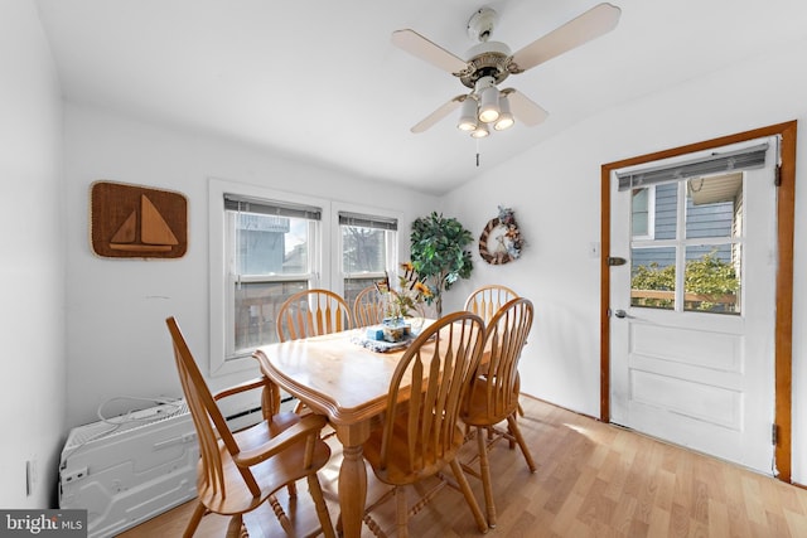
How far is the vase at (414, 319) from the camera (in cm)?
211.7
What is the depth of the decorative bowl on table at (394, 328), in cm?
183.7
